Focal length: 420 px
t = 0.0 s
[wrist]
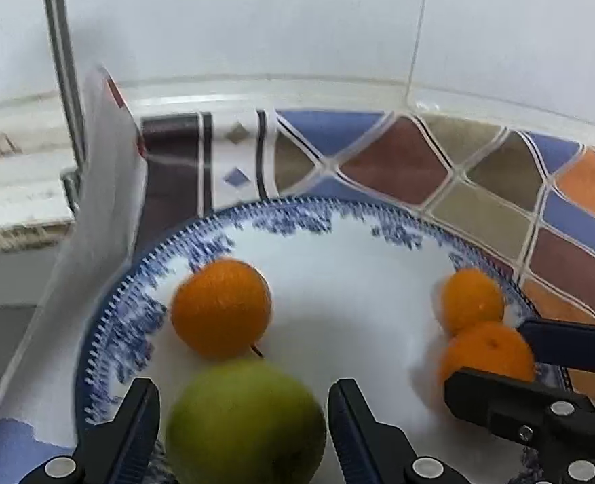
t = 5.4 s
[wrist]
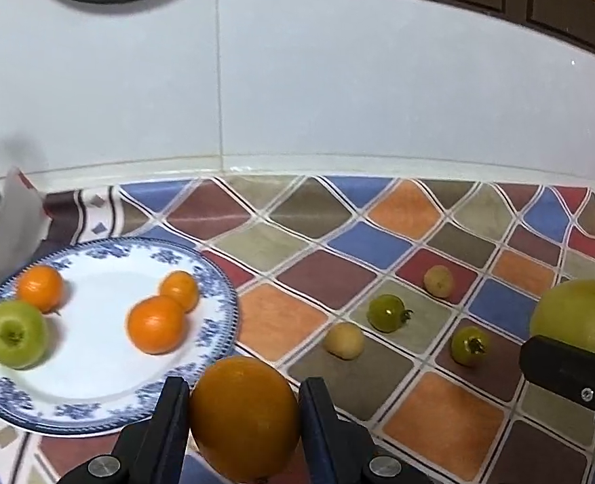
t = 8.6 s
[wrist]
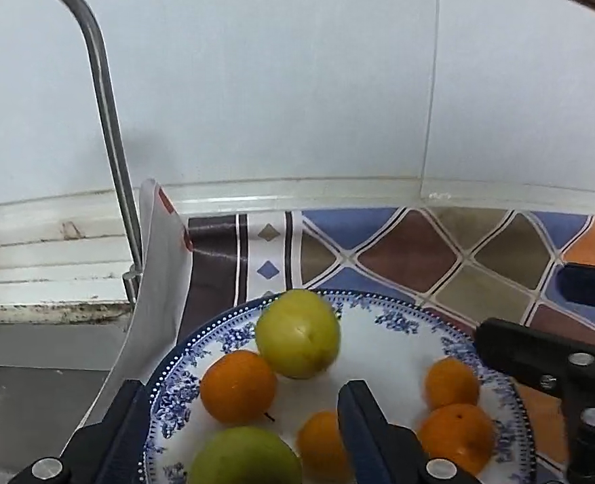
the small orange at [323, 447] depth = 17cm
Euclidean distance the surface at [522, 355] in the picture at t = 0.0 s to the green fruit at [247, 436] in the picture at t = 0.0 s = 11cm
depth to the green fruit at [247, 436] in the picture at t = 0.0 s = 9cm
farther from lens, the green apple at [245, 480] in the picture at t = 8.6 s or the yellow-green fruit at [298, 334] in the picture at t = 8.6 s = The yellow-green fruit
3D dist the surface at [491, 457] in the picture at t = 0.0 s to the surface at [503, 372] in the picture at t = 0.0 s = 4cm
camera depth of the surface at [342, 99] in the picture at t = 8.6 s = 31cm
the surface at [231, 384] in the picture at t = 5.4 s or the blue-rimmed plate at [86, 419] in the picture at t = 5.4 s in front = The surface at [231, 384] in the picture at t = 5.4 s
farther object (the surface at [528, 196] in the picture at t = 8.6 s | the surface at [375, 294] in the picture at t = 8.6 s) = The surface at [528, 196] in the picture at t = 8.6 s
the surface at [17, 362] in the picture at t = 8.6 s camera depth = 25cm
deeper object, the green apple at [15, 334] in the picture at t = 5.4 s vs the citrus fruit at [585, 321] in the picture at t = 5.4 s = The green apple
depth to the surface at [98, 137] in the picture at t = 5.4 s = 40cm
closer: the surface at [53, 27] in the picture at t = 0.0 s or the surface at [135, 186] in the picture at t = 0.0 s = The surface at [53, 27] in the picture at t = 0.0 s
